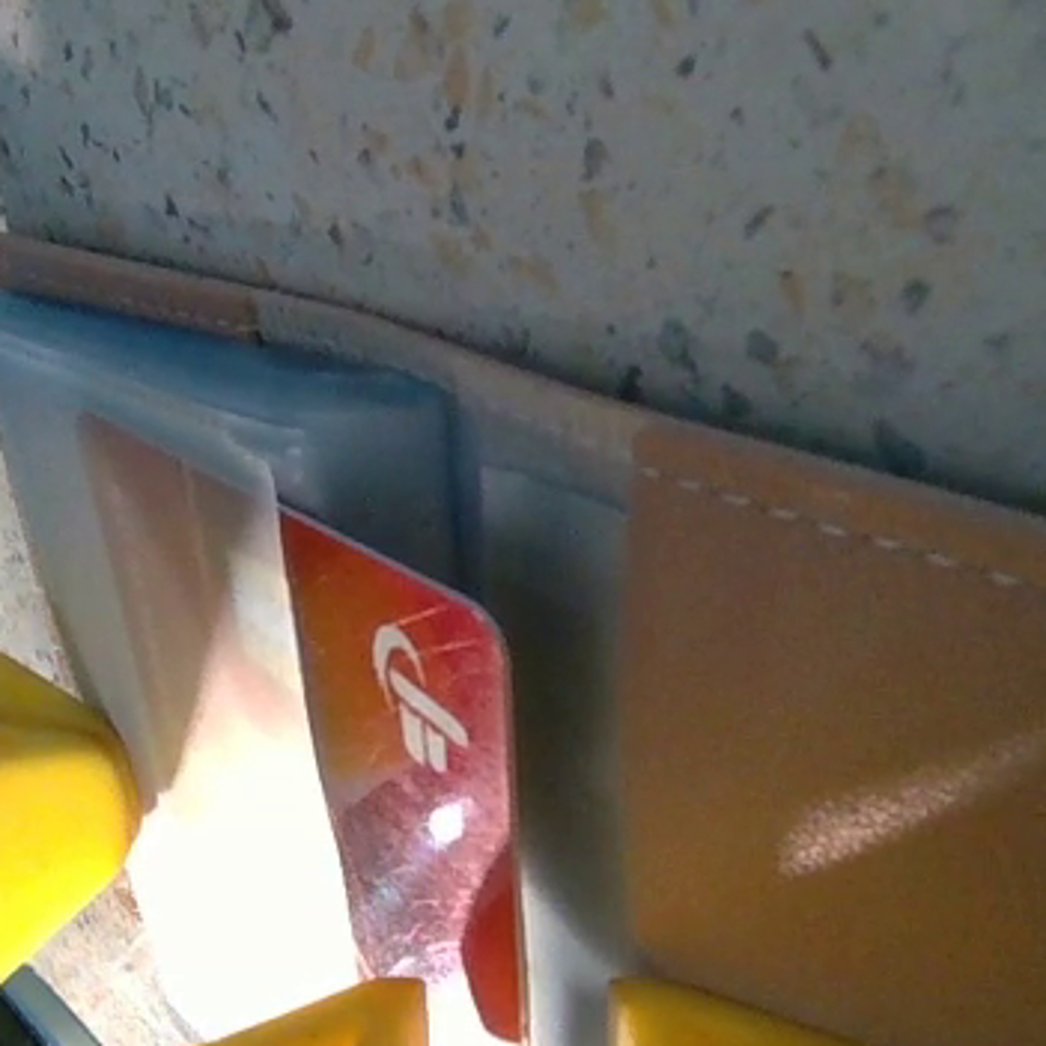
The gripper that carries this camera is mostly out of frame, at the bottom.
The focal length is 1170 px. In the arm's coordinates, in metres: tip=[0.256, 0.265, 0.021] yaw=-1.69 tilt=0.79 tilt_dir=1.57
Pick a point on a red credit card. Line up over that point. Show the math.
Red credit card: at (427, 773)
Going straight down, the gripper lands at: (516, 1035)
Offset right in the picture ≈ -0.007 m
Offset up in the picture ≈ 0.024 m
Picture right, in the arm's axes = (cos(yaw), sin(yaw)) = (cos(-1.69), sin(-1.69)) = (-0.119, -0.993)
Picture up, in the arm's axes = (-sin(yaw), cos(yaw)) = (0.993, -0.119)
Move = offset right · picture right + offset up · picture up = -0.007 · (-0.119, -0.993) + 0.024 · (0.993, -0.119) = (0.025, 0.004) m
New position = tip + move = (0.256, 0.265) + (0.025, 0.004) = (0.281, 0.269) m
Length of the move = √(0.025² + 0.004²) = 0.025 m
Already lined up (within 0.02 m)? 0.025 ≥ 0.02, so no
